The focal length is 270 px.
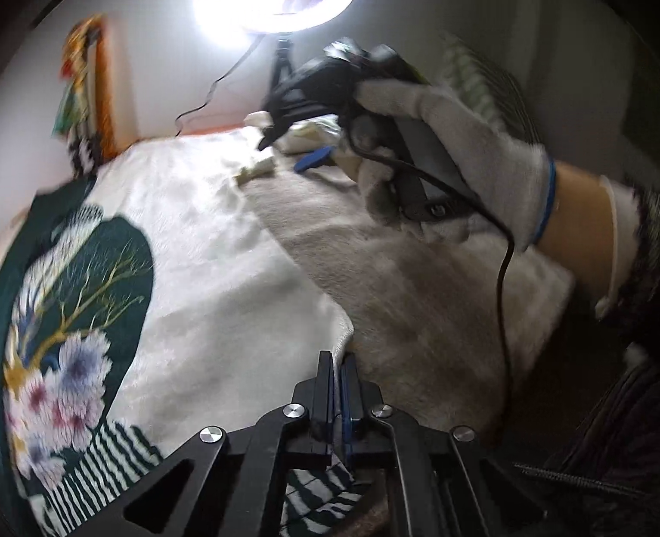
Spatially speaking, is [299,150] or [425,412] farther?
[299,150]

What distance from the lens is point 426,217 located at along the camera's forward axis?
0.432 feet

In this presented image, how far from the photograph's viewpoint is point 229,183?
0.781ft

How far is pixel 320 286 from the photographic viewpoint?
155mm

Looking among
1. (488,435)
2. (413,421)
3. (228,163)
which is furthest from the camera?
(228,163)

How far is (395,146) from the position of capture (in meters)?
0.136

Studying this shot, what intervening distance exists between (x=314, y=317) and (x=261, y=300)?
0.031 metres

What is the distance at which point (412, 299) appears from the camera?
0.158 metres

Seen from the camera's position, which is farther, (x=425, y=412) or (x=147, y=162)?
(x=147, y=162)

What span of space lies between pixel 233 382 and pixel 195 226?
12.9cm

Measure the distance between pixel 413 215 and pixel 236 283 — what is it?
10.6 centimetres

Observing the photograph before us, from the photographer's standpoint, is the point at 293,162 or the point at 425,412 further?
the point at 293,162

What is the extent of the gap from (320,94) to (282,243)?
0.372 feet

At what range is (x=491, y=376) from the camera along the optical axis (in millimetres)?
123

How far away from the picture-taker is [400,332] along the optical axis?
139 mm

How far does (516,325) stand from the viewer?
15.3 cm

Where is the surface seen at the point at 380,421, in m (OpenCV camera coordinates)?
(0.015, 0.045, 0.068)

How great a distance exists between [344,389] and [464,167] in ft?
0.370

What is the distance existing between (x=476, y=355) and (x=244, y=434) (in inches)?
5.19

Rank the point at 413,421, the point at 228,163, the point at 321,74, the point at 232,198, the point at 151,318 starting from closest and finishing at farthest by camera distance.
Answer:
the point at 413,421
the point at 151,318
the point at 321,74
the point at 232,198
the point at 228,163

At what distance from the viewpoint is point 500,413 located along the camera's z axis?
0.105m

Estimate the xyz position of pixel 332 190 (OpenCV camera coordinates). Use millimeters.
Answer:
(2, -74, 244)

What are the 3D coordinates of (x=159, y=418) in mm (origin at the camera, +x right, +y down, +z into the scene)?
(-76, 64, 84)
